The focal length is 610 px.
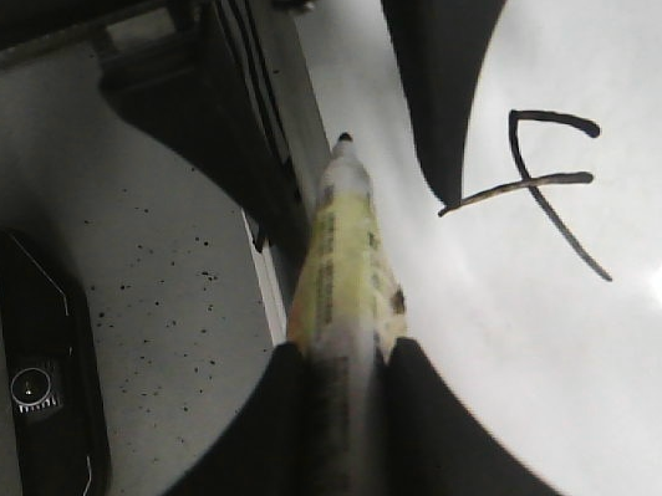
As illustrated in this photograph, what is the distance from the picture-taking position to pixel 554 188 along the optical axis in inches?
8.71

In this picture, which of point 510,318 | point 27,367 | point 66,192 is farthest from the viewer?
point 66,192

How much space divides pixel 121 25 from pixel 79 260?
3.217ft

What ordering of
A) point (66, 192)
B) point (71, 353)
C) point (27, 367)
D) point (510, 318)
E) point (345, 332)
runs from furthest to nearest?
point (66, 192)
point (71, 353)
point (27, 367)
point (510, 318)
point (345, 332)

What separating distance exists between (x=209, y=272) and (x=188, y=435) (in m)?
0.262

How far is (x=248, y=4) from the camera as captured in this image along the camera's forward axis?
306 mm

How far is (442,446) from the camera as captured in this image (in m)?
0.079

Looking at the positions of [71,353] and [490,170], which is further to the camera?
[71,353]

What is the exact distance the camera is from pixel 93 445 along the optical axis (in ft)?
2.966

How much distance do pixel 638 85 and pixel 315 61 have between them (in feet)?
0.473

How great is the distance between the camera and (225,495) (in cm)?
7.0

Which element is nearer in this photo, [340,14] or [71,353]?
[340,14]

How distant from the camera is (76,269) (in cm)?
101.9

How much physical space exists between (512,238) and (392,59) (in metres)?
0.095

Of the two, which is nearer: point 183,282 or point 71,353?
point 71,353

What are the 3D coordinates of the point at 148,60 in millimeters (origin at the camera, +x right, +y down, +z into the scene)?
(-34, -35, 115)

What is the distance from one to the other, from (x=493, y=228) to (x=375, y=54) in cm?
9.6

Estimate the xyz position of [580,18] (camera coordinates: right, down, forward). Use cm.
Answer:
(9.0, -8.3, 21.7)

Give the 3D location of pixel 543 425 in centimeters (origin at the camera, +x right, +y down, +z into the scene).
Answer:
(7.7, 6.4, 22.2)

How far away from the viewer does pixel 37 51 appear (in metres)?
0.131

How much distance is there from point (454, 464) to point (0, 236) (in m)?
0.967

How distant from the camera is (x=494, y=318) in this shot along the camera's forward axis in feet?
0.766

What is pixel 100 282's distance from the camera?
3.332 ft
